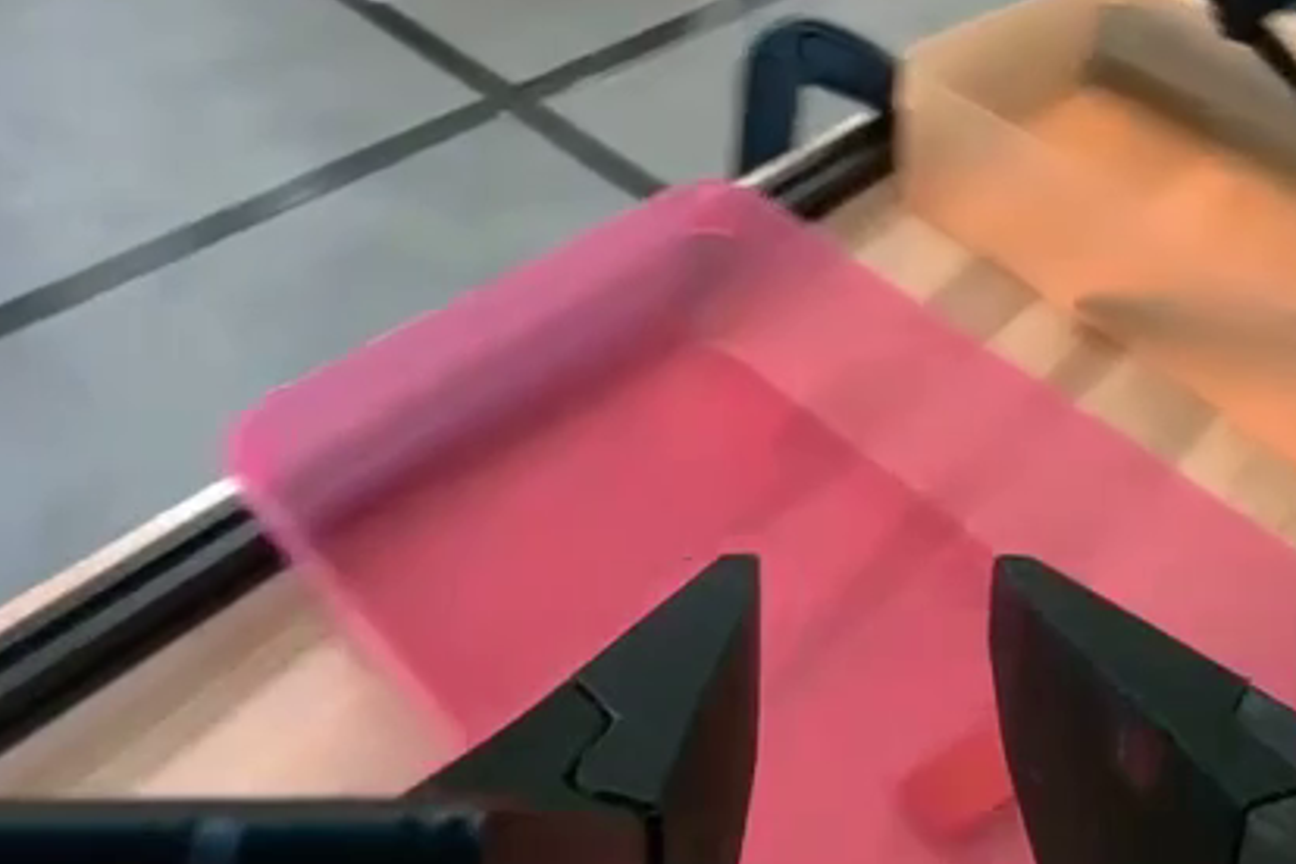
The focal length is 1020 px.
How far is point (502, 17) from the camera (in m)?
2.35
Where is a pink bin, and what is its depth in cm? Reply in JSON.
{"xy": [684, 402], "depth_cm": 36.7}
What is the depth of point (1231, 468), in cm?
37.2
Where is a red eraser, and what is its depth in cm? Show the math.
Pixel: (956, 787)
Edge pixels: (937, 753), (985, 826)
Apparent span = √((985 − 937)² + (826 − 753)²) = 87 px
Actual span ≈ 2.3 cm
Depth = focal length × actual span / apparent span = 1020 × 2.3 / 87 = 27.0 cm
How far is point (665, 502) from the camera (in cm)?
33.5
